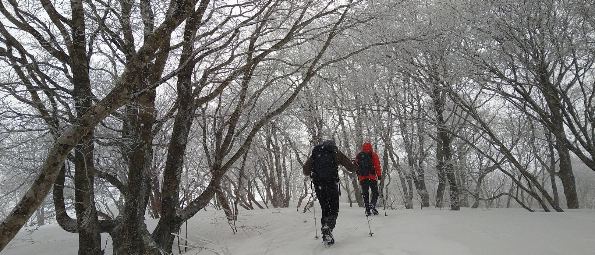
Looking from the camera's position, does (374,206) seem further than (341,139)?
No

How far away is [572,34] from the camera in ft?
17.3

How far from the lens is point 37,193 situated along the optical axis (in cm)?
293

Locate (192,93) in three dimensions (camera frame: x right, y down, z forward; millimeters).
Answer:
(-1884, -599, 5348)

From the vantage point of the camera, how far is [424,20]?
730 cm

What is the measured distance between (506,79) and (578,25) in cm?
154

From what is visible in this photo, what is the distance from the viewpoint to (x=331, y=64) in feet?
34.5

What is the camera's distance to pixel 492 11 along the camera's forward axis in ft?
19.2

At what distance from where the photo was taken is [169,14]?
12.5 ft

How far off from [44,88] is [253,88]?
18.5 ft

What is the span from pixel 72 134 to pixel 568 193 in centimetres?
1051

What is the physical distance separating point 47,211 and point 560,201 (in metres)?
34.8

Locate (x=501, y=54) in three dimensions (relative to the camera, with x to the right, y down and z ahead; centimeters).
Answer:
(402, -144, 589)

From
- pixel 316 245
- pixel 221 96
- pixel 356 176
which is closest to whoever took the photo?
pixel 316 245

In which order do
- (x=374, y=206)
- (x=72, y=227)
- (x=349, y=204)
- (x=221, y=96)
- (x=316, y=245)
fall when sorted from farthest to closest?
(x=349, y=204)
(x=221, y=96)
(x=374, y=206)
(x=72, y=227)
(x=316, y=245)

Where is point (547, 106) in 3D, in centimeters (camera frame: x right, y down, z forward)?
(950, -80, 1136)

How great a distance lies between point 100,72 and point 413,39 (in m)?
8.10

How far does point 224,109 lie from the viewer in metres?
11.2

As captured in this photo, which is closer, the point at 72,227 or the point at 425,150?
the point at 72,227

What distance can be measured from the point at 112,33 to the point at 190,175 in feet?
30.3

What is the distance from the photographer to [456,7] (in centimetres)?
638

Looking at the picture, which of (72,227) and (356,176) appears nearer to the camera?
(72,227)

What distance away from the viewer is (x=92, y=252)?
5094 millimetres
